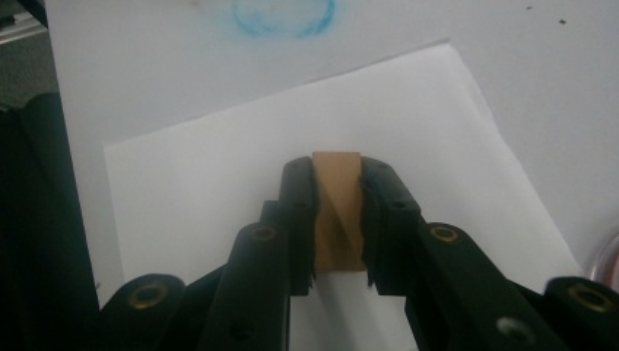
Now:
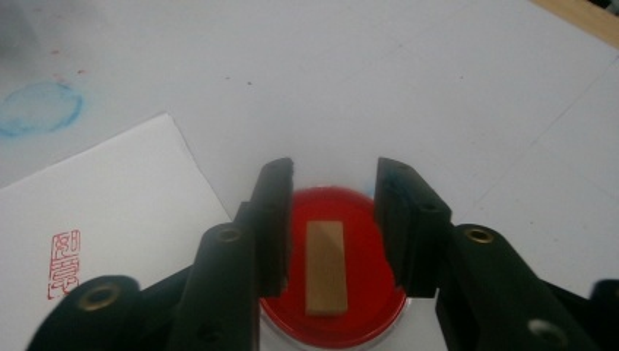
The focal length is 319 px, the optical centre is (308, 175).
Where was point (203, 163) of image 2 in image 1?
[506, 128]
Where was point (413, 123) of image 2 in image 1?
out of view
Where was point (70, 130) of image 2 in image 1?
[323, 41]
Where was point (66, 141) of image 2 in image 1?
[319, 54]
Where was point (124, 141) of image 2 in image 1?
[395, 71]
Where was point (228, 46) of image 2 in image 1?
out of view
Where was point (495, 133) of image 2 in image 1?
out of view
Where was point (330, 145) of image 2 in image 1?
out of view
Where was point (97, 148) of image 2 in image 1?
[359, 73]
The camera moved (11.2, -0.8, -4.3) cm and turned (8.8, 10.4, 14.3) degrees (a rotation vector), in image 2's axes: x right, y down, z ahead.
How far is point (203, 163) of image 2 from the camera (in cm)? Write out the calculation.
In image 1: (506, 128)
Lens distortion: small
Corrected for the turn = (506, 128) rotated by (-8.8, -10.4, -14.3) degrees = (421, 143)
Shift in x = 421 − 203 = 218 px
Pixels from centre = 421 − 308 = 113 px
Depth = (focal length × move right − pixels from centre × move ahead) / shift = (319 × 11.2 − 113 × (-4.3)) / 218 = (3572.8 − (-485.9)) / 218 = 4058.7 / 218 = 18.6 cm
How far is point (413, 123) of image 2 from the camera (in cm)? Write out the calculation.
In image 1: out of view, so can't triangulate
Depth ≈ 21.2 cm
